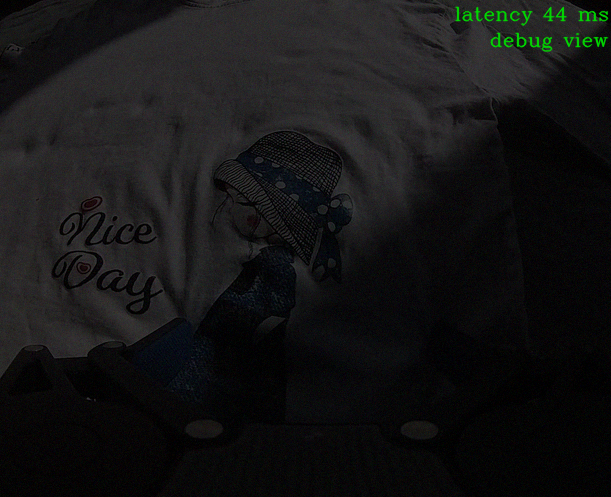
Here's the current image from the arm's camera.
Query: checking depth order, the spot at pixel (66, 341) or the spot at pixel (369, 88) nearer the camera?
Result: the spot at pixel (66, 341)
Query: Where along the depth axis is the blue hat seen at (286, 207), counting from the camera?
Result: around 16.7 cm
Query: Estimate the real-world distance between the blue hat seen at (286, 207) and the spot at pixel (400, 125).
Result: around 8.3 cm
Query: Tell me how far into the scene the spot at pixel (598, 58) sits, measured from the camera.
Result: around 26.9 cm
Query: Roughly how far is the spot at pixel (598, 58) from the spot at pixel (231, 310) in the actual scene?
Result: around 44.9 cm
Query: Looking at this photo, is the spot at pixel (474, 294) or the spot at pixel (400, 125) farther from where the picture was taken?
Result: the spot at pixel (400, 125)
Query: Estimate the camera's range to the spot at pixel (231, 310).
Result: around 14.9 cm
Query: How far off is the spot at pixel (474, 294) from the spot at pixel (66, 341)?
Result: around 19.0 cm
